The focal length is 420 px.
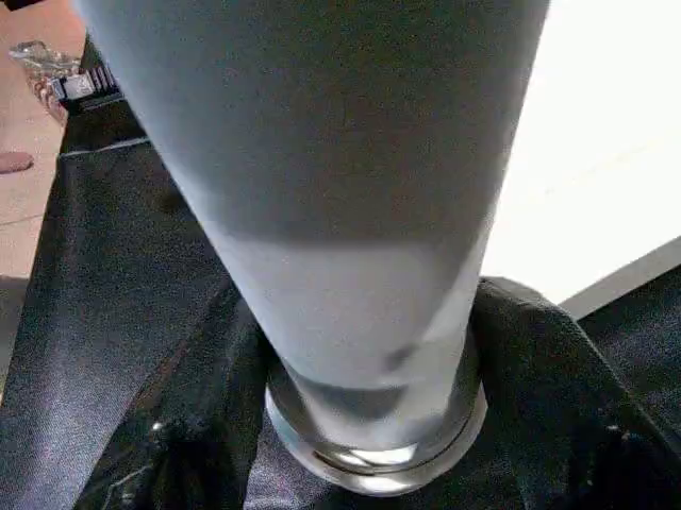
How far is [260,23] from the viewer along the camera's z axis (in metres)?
0.03

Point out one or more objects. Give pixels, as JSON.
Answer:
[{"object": "socket ring", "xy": [374, 457]}]

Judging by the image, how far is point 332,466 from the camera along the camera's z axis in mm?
105

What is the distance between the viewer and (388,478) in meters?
0.10

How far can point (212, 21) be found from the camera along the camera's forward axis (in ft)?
0.11

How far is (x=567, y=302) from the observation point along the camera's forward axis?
155 millimetres

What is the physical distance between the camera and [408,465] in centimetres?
10.4
